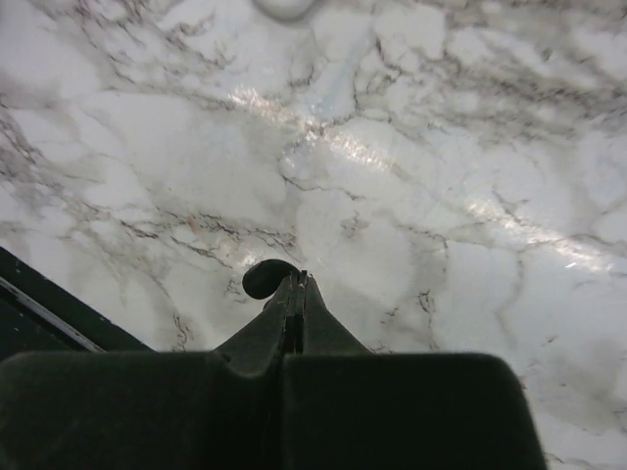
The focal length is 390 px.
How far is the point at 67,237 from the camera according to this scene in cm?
27.5

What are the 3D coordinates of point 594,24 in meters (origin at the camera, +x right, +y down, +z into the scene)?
(0.148, -0.113, 0.202)

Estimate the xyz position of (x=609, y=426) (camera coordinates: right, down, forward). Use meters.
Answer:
(0.160, 0.103, 0.208)

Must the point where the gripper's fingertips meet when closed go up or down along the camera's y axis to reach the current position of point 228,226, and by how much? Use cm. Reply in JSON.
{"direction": "up", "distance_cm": 2.6}

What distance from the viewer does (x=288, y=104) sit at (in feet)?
0.781

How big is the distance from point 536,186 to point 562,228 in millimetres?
27

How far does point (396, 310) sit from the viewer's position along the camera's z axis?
0.229 metres

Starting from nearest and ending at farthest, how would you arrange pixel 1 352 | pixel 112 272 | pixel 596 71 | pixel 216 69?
pixel 596 71, pixel 216 69, pixel 112 272, pixel 1 352

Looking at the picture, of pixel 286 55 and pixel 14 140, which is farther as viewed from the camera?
pixel 14 140

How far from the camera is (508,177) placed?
21.4cm

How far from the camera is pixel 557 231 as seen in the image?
0.210 metres

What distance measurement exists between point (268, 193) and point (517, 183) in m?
0.145

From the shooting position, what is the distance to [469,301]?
22.0 centimetres

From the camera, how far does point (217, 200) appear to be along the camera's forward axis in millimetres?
250

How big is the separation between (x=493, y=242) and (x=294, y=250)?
116 millimetres

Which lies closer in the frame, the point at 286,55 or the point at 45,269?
the point at 286,55

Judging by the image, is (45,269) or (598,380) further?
(45,269)

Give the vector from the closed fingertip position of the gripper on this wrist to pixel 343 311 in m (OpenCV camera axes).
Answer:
(0.023, 0.026, 0.087)

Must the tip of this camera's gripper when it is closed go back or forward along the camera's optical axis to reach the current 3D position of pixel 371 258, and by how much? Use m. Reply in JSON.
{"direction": "forward", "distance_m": 0.082}

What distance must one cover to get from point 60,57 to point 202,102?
0.117 m

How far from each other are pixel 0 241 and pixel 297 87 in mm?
252

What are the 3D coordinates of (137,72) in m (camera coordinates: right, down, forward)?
(-0.121, -0.111, 0.259)

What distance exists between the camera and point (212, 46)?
24.7 cm

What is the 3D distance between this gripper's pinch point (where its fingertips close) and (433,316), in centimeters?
11.0

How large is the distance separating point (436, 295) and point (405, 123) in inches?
4.00

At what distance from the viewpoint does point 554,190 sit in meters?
0.209

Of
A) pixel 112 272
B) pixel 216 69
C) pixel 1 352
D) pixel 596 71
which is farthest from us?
pixel 1 352
